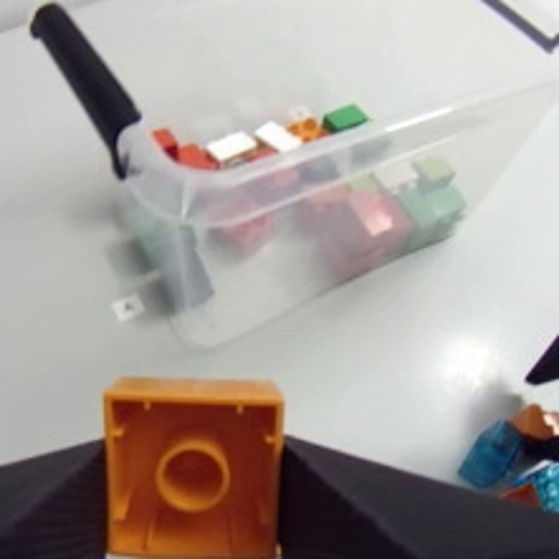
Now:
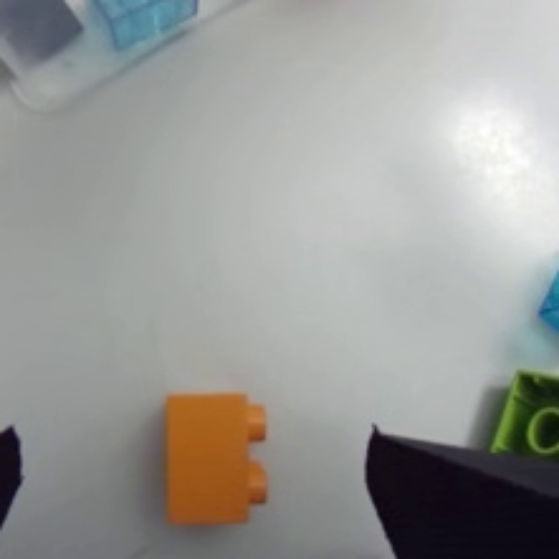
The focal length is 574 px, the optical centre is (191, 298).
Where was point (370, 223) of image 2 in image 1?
[367, 425]
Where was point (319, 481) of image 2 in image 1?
hidden
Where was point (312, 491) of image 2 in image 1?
hidden
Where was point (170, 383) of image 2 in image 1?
hidden
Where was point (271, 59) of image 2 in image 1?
[321, 335]
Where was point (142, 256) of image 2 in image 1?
hidden
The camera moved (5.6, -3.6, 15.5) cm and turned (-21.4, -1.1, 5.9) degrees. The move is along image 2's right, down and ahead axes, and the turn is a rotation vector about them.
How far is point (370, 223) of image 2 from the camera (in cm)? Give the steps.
In image 1: (367, 425)
Lens distortion: too large to triangulate
Estimated depth: about 16.9 cm
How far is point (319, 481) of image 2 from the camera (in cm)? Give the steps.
In image 1: hidden, so can't triangulate
Estimated depth: about 15.8 cm
